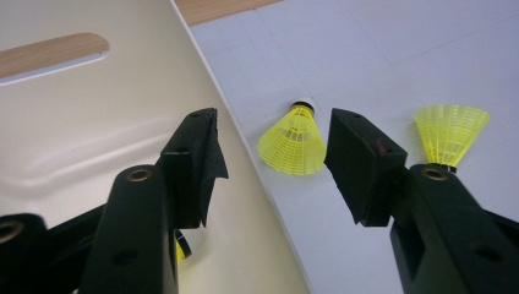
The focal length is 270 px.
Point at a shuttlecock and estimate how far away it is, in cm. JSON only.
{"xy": [290, 145], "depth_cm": 25.7}
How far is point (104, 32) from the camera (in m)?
0.18
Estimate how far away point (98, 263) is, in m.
0.05
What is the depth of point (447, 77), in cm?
33.9
